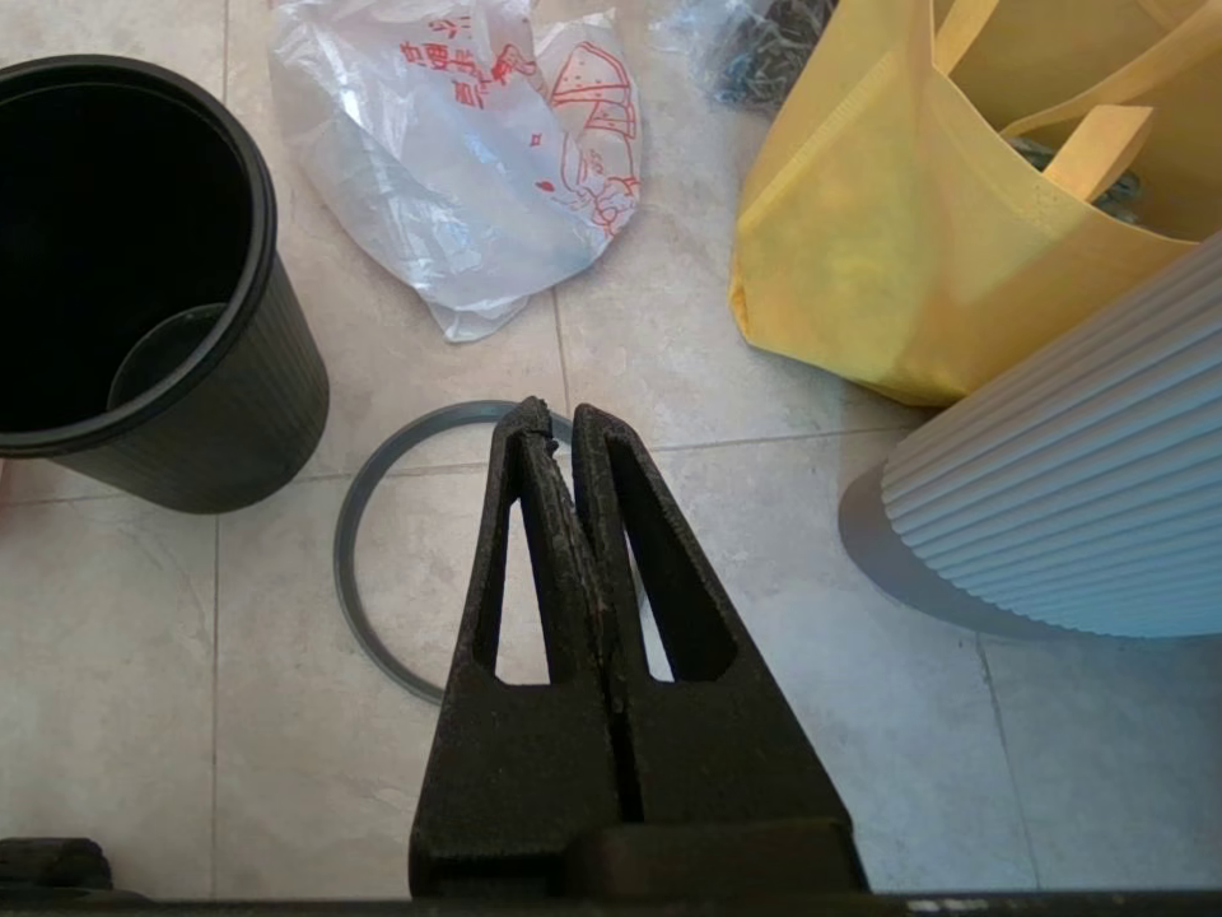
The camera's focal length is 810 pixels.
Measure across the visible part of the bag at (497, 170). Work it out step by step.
Actual size ≈ 27.4 cm
Edge pixels: (304, 170), (638, 170)
Size in pixels = 638 − 304 = 334 px
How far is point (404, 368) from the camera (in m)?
0.69
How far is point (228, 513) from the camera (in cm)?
65.7
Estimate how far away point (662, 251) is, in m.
0.71
